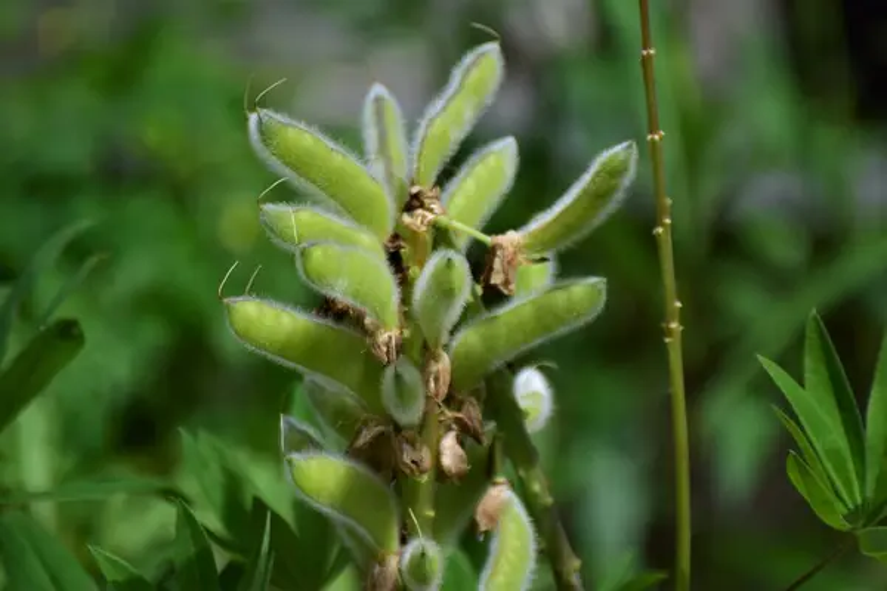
**Question:** Can you tell how far the lupine seed pod @ (x=308, y=346) is from the camera?
**Answer:** 38.6 cm

**Question:** Give your best guess for how wide the lupine seed pod @ (x=308, y=346) is.
**Answer:** 1.2 cm

**Question:** What gripper opening do I need for the green seed pod @ (x=522, y=328)?
**Answer:** 1.0 cm

**Question:** What's the physical length of the lupine seed pod @ (x=308, y=346)?
**Answer:** 3.7 cm

**Question:** How much jaw opening does the brown dried bract @ (x=503, y=262) require?
**Answer:** 0.8 cm

